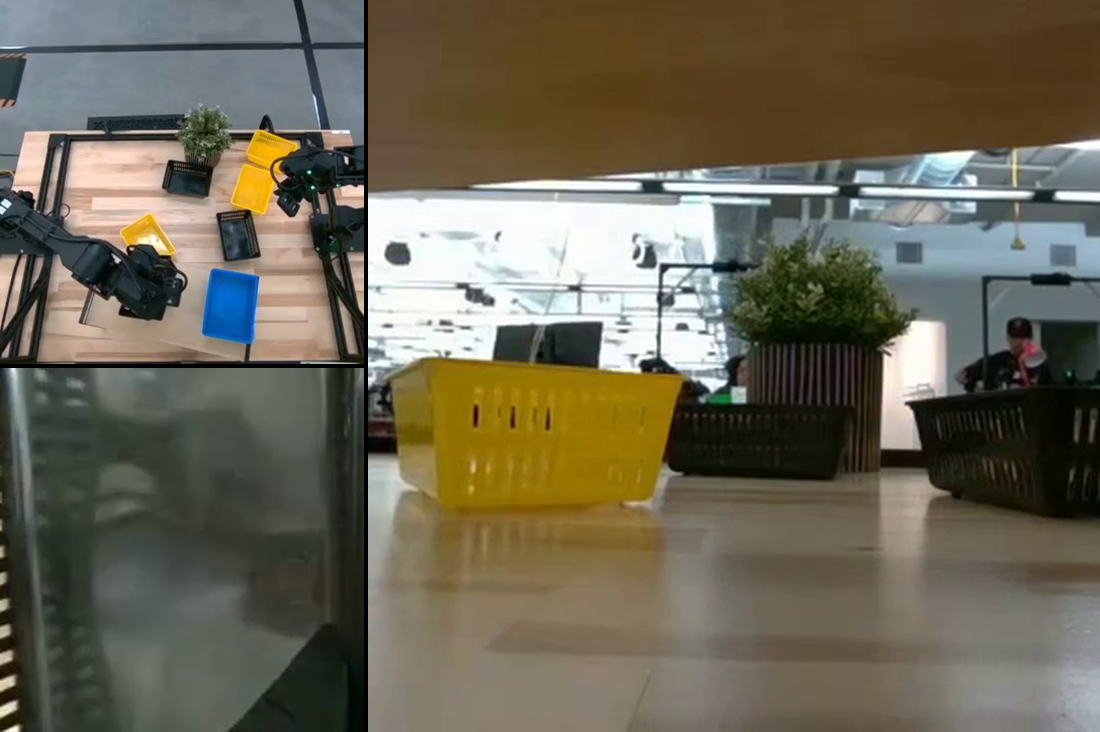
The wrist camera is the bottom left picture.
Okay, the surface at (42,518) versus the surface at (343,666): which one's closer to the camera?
Of the surface at (42,518) and the surface at (343,666), the one in front from the camera's view is the surface at (343,666).
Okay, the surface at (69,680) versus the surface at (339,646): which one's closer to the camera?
Of the surface at (69,680) and the surface at (339,646), the one in front from the camera's view is the surface at (339,646).
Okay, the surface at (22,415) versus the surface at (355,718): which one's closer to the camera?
Of the surface at (22,415) and the surface at (355,718), the one in front from the camera's view is the surface at (355,718).
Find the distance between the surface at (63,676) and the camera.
The image puts the surface at (63,676) at a depth of 7.8 in.
